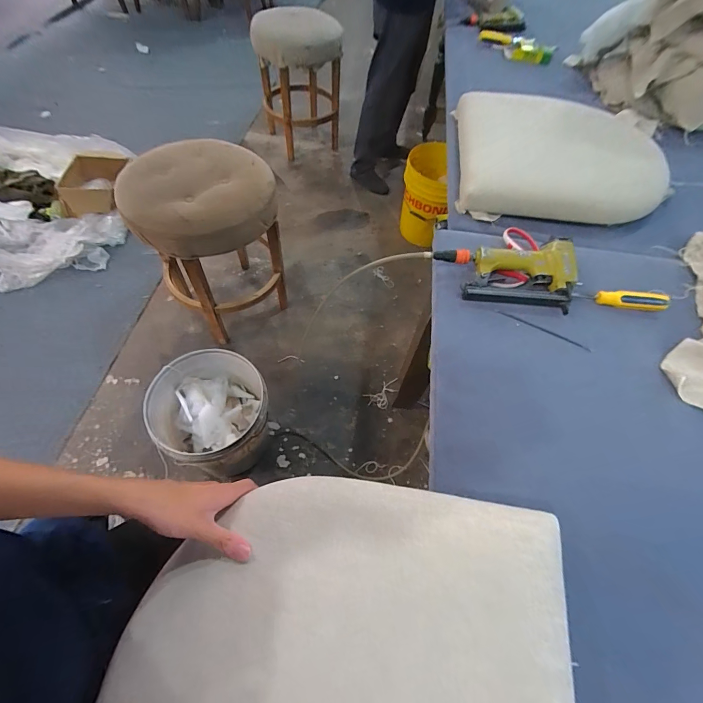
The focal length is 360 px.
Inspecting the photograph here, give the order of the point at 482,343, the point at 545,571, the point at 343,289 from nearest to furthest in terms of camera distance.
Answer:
the point at 545,571
the point at 482,343
the point at 343,289

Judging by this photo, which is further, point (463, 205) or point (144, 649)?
point (463, 205)

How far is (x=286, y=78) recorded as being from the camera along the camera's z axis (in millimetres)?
1706

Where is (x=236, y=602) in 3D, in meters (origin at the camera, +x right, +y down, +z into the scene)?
(-0.120, 0.260, 0.370)

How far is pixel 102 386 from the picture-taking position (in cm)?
130.9

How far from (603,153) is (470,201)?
0.35 metres

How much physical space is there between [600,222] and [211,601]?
3.068ft

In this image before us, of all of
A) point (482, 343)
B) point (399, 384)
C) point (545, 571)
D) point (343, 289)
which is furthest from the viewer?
point (343, 289)

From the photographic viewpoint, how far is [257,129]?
226.9 centimetres

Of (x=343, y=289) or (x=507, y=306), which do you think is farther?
(x=343, y=289)

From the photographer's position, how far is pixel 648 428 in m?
0.53

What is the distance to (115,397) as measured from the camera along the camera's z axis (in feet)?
4.25

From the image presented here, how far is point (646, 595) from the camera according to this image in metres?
0.43

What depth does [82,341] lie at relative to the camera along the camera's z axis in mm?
1437

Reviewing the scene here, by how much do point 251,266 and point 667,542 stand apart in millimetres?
1632

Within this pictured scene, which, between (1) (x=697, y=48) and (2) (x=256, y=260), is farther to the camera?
(2) (x=256, y=260)

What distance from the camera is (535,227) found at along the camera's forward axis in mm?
742

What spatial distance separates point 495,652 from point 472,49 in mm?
1590

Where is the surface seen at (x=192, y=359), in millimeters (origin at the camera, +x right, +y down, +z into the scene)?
(-453, 21, 1013)

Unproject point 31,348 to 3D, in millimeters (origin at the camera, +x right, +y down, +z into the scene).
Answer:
(-1297, -11, 1443)

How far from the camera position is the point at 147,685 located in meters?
0.34

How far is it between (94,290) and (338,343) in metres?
1.09

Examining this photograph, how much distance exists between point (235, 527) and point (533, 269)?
612mm
